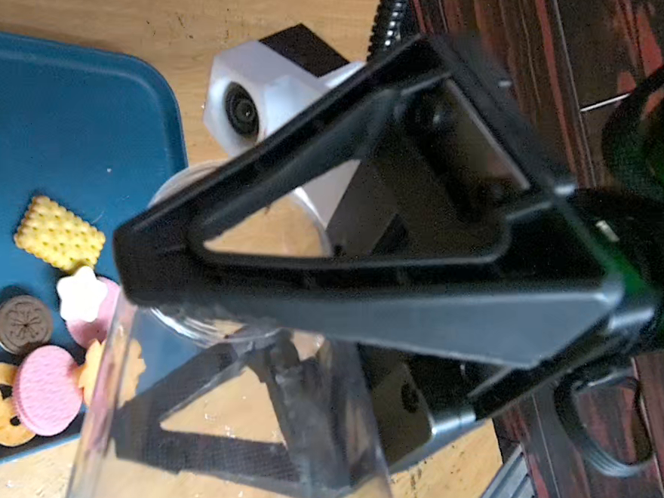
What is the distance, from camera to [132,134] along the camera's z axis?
1.095 ft

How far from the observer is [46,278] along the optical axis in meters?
0.271

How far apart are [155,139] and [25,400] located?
7.44 inches

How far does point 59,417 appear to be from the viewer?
0.253m

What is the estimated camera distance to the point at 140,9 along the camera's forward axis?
1.171 ft

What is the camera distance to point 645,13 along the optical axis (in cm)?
56.7

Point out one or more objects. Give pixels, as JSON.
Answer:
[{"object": "jar", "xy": [224, 487]}]

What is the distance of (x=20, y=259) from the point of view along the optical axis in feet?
0.856

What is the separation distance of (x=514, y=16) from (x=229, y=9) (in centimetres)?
33.3

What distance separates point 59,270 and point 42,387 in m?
0.067

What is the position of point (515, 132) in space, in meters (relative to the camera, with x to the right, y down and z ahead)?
(0.035, -0.022, 0.115)

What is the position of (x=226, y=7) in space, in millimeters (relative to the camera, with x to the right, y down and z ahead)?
(-91, -189, 429)

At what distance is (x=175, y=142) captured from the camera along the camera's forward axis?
35.5cm

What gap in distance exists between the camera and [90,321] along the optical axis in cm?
28.2

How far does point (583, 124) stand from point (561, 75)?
0.177 ft
